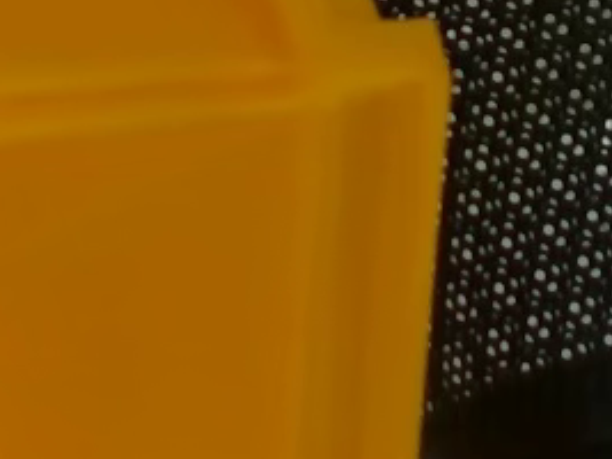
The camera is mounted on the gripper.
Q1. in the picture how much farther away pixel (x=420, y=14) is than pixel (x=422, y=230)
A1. ~4.0 cm

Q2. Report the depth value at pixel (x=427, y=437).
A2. ~17.0 cm

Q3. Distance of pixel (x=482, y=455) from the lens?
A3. ~16.5 cm

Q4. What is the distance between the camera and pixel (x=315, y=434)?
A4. ~12.7 cm

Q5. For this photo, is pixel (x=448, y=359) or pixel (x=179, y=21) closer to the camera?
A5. pixel (x=179, y=21)

